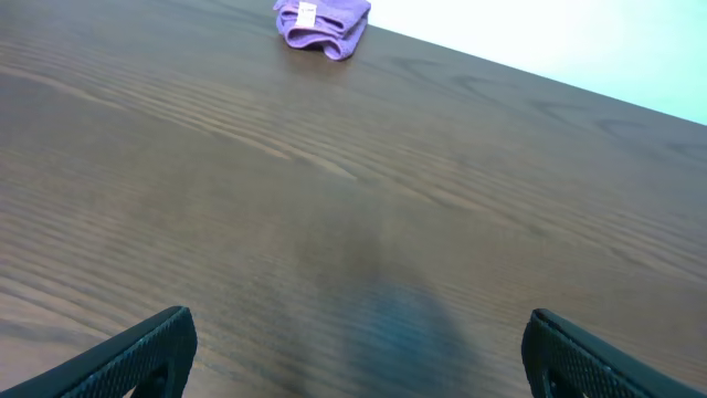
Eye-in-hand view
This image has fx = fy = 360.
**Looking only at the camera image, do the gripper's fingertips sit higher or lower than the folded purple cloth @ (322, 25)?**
Lower.

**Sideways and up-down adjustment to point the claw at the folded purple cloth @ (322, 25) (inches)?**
Left by 1.6 inches, up by 2.8 inches.

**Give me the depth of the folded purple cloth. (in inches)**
~16.8 inches.

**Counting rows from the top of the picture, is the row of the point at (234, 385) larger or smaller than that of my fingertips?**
Larger.

